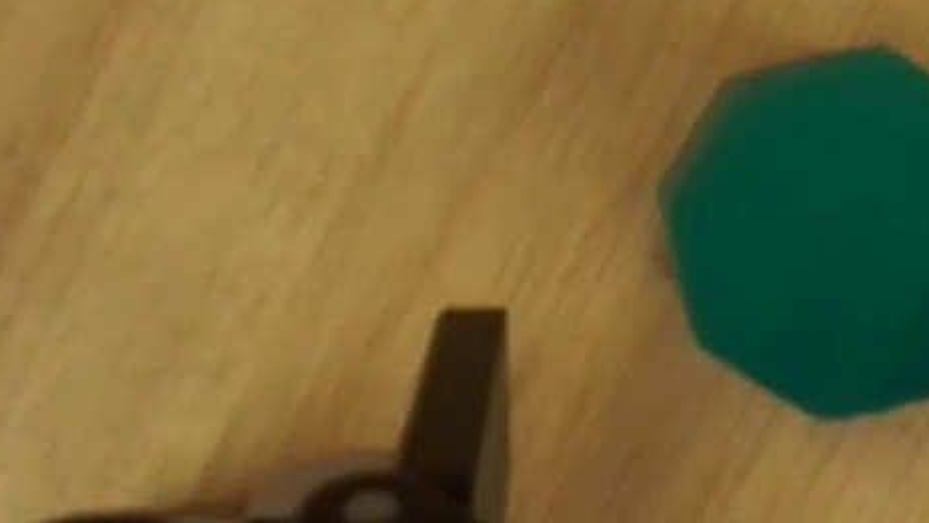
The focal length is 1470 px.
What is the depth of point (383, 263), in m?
0.191
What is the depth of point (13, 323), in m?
0.193
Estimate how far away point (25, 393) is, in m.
0.193
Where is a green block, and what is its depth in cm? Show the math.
Location: (843, 189)
Edges: (809, 58), (896, 406)
Span in pixels = sqrt((896 - 809)^2 + (406 - 58)^2) = 359 px
Physical span ≈ 4.2 cm
Distance = focal length * physical span / span in pixels = 1470 * 4.2 / 359 = 17.2 cm
